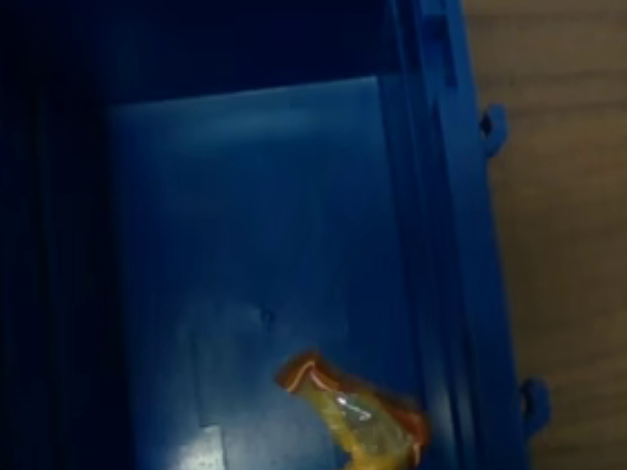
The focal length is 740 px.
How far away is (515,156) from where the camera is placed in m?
0.217

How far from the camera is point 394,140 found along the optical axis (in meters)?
0.198

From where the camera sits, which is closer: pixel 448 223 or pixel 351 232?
pixel 448 223

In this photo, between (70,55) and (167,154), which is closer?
(70,55)

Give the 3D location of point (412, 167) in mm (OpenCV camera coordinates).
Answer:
(24, -16, 174)

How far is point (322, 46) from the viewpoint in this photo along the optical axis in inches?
7.78

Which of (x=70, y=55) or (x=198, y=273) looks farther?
(x=198, y=273)

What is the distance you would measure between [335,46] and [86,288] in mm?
89

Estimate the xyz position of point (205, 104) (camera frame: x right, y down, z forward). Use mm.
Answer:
(-30, -37, 217)

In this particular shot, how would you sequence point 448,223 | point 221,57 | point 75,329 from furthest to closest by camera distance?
point 221,57, point 75,329, point 448,223

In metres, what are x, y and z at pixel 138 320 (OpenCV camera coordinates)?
(-0.047, 0.024, 0.205)

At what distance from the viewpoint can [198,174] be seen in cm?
21.3

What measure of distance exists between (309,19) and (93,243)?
0.257 ft

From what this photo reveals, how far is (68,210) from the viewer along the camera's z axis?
0.597 ft

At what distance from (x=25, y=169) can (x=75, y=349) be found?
0.041 m

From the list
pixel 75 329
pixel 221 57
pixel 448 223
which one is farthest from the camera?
pixel 221 57

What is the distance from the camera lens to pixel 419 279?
0.591 ft

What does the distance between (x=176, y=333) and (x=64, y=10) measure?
0.281ft

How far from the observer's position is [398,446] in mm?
95

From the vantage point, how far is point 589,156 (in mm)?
216

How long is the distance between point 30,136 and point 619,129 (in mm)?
162

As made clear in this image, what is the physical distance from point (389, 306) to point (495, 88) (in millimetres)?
74

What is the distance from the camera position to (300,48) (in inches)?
7.77
